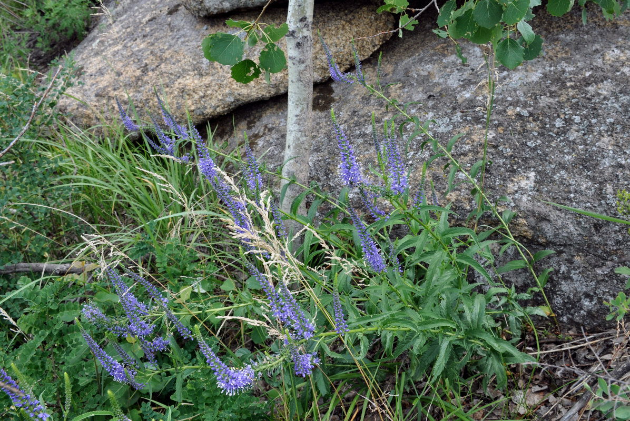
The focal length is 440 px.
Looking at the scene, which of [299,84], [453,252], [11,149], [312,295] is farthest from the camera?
[11,149]

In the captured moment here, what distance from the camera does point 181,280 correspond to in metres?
3.10

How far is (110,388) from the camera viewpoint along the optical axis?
2.40 metres

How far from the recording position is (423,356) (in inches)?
86.7

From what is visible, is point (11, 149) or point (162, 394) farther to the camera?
point (11, 149)

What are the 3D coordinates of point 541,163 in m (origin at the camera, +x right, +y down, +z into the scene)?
(1.49, -0.31, 2.89)

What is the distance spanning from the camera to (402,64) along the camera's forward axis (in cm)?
402

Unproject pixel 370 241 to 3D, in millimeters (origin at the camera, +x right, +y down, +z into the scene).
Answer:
(260, 147, 2049)

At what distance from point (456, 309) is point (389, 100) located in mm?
1364

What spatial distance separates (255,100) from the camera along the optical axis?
4.36 meters

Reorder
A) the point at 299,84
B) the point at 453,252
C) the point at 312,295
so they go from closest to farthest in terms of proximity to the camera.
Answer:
1. the point at 312,295
2. the point at 453,252
3. the point at 299,84

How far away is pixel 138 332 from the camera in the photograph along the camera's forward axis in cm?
225

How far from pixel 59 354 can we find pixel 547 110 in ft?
11.7

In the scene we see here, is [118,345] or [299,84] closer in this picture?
[118,345]

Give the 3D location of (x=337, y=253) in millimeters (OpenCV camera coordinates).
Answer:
(127, 238, 2432)

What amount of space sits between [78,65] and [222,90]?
2244mm

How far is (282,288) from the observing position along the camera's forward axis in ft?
5.82

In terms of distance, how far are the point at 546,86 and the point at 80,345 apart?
3587 mm

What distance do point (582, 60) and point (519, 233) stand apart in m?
1.55

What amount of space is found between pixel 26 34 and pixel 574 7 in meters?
6.55

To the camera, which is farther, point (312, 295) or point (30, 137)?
point (30, 137)

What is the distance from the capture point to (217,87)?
172 inches

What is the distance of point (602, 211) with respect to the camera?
262cm
